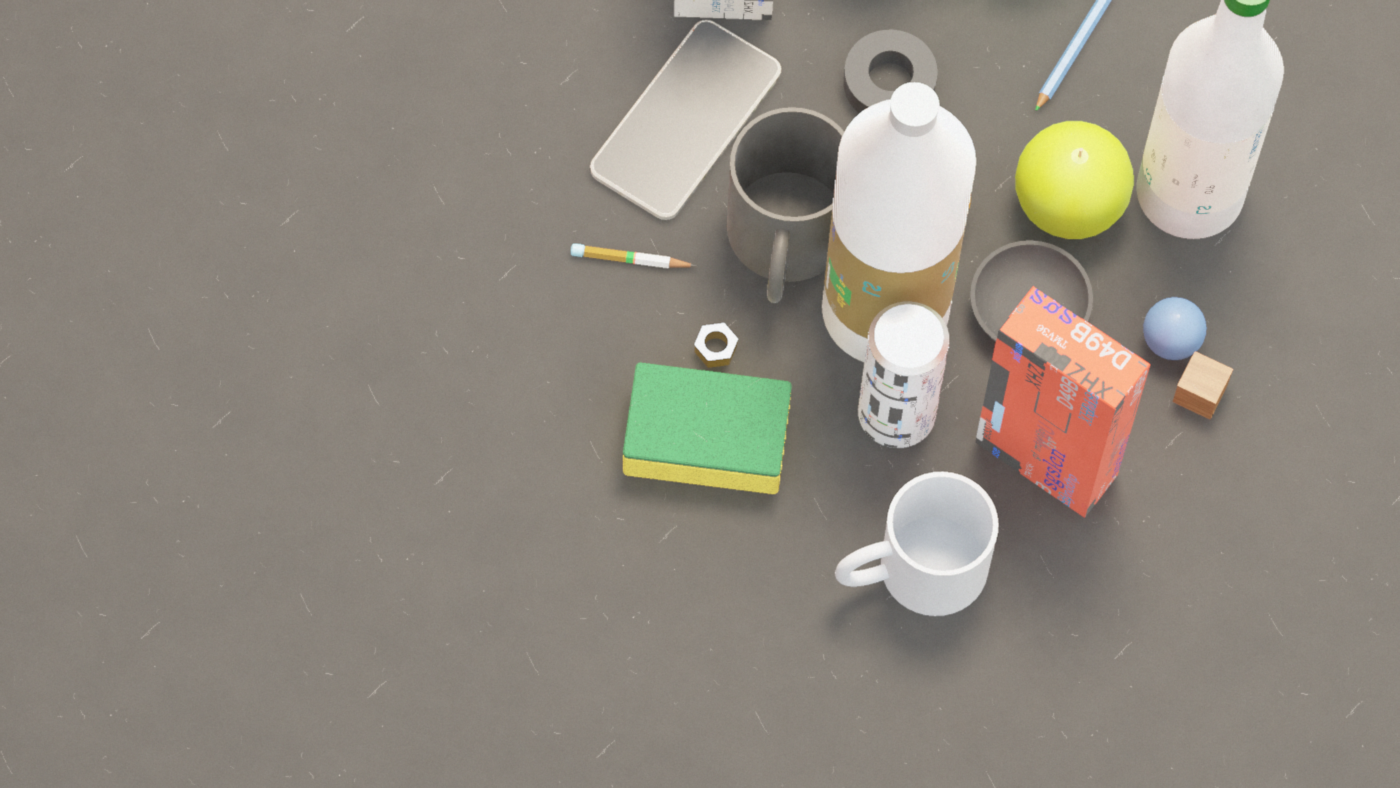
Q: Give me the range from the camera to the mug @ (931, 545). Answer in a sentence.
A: I'd estimate 2.82 meters.
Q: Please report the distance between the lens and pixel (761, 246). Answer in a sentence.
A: Pixel (761, 246) sits about 2.86 meters away.
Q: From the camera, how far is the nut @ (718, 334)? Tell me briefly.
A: 2.88 meters, roughly.
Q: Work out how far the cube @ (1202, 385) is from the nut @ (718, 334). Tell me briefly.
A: Approximately 0.33 meters.
